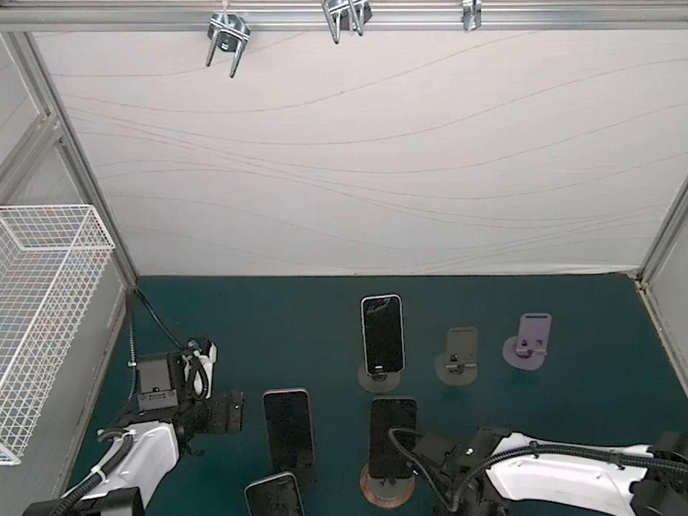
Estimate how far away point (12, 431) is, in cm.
59.5
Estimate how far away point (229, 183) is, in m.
1.088
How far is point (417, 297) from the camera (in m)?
1.219
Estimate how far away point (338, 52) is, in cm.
89.1
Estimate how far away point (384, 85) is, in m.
0.930
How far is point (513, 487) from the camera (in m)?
0.608
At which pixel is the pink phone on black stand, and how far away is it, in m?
(291, 446), 0.869 m
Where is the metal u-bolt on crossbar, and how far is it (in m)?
(345, 9), 0.791 m
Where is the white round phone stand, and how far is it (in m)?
(371, 383), 1.069 m
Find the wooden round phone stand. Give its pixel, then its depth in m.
(387, 493), 0.912 m
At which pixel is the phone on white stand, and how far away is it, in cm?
(384, 347), 101.1 cm
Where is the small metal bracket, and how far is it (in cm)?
(472, 13), 80.3 cm
